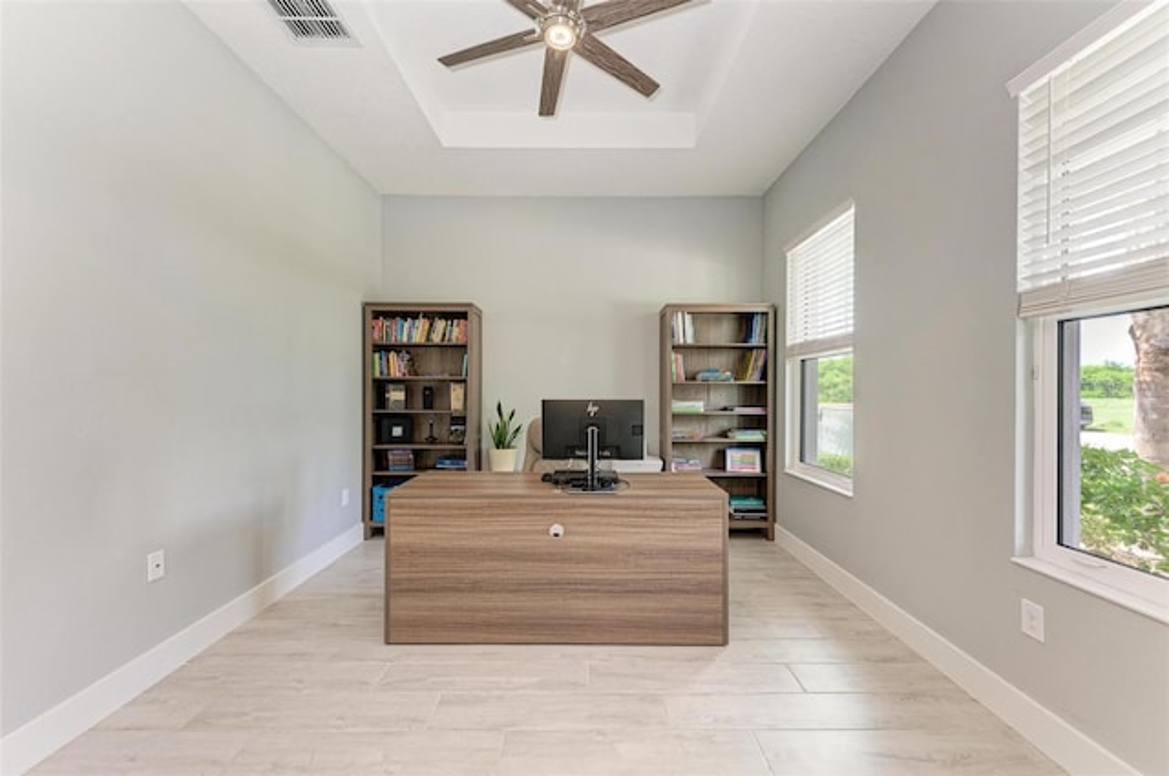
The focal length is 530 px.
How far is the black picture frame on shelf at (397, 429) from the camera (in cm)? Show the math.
Endpoints: (378, 429), (413, 429)
True size ≈ 28.9 cm
Size in the image = 413 − 378 = 35 px
Distance from the camera = focal length × true size / size in the image = 530 × 28.9 / 35 = 437.6 cm
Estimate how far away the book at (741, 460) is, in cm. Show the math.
Endpoints: (724, 460), (762, 460)
True size ≈ 30.3 cm
Size in the image = 762 − 724 = 38 px
Distance from the camera = focal length × true size / size in the image = 530 × 30.3 / 38 = 422.6 cm
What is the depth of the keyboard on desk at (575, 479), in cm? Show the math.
Endpoints: (541, 480), (620, 480)
True size ≈ 39.9 cm
Size in the image = 620 − 541 = 79 px
Distance from the camera = focal length × true size / size in the image = 530 × 39.9 / 79 = 267.7 cm
